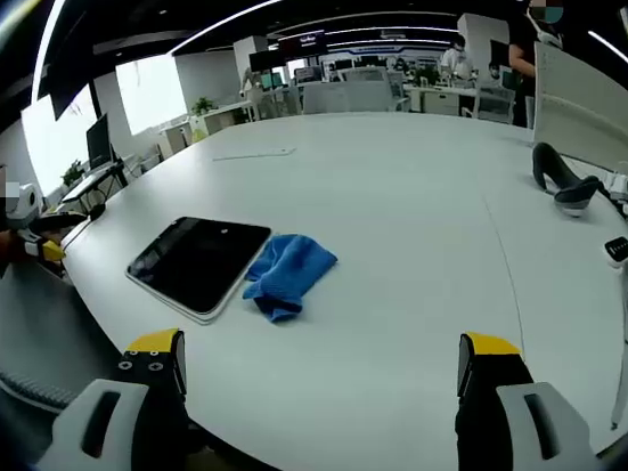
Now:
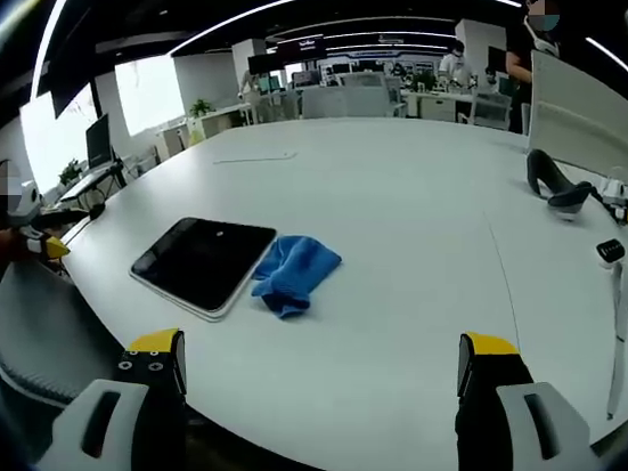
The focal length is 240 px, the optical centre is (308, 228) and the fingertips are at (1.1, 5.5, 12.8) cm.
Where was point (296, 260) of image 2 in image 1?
[288, 260]
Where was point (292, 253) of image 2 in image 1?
[285, 253]
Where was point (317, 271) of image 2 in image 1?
[311, 272]
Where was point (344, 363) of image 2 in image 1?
[338, 368]
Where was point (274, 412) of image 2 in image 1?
[265, 419]
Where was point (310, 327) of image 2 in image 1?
[305, 329]
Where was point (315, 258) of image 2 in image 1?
[308, 258]
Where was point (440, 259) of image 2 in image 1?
[441, 256]
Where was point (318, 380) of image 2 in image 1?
[310, 386]
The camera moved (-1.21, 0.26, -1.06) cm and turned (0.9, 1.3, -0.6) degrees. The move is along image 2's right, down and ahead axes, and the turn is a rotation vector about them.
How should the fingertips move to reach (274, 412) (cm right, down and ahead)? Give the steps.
In image 1: (265, 419)
Lens distortion: too large to triangulate
Estimated depth: about 14.9 cm
Right of the camera: about -2.7 cm
Down from the camera: about 14.7 cm
From the fingertips = (right, down, depth) - fingertips = (-2.7, 14.7, 14.9) - (1.1, 5.5, 12.8) = (-3.8, 9.2, 2.1) cm
Between the fingers? no
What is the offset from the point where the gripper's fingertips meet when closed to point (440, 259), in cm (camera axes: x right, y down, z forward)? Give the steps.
In image 1: (441, 256)
Lens distortion: too large to triangulate
Estimated depth: about 25.7 cm
Right of the camera: about 15.9 cm
Down from the camera: about 3.7 cm
From the fingertips = (right, down, depth) - fingertips = (15.9, 3.7, 25.7) - (1.1, 5.5, 12.8) = (14.8, -1.8, 12.9) cm
Between the fingers? no
